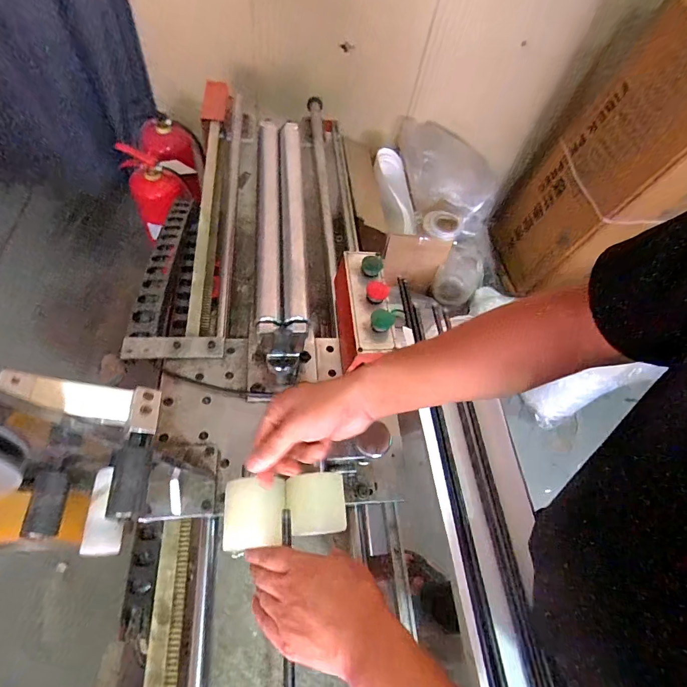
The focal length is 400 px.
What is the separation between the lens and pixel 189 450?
1.983 feet

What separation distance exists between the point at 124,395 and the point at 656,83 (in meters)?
1.557

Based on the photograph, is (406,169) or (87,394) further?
(406,169)

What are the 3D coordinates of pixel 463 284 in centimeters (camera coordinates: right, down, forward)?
(52.3, -25.6, 171.8)

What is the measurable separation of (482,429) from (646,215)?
1217mm

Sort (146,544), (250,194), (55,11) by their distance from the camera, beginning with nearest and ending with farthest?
1. (146,544)
2. (250,194)
3. (55,11)

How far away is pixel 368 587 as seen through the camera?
37.3 centimetres

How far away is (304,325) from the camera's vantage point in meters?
0.586

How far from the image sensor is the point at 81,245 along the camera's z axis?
72.37 inches

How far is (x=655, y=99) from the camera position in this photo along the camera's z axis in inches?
46.55

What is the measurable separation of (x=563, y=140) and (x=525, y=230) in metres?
0.425

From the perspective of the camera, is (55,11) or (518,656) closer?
(518,656)

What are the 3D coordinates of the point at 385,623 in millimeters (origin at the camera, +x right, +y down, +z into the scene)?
(36, 239, 337)

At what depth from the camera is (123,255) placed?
1903 mm

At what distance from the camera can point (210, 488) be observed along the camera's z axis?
58.6 cm

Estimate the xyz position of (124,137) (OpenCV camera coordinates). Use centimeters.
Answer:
(-89.3, -84.0, 161.6)

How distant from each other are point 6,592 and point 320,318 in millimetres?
1212

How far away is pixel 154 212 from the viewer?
4.574 feet

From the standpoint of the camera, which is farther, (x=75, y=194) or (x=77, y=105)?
(x=75, y=194)

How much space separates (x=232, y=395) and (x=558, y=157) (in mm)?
1569

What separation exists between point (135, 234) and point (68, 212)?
0.279 meters

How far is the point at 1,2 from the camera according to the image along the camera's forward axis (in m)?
1.294

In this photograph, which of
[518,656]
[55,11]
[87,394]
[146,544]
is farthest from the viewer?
[55,11]
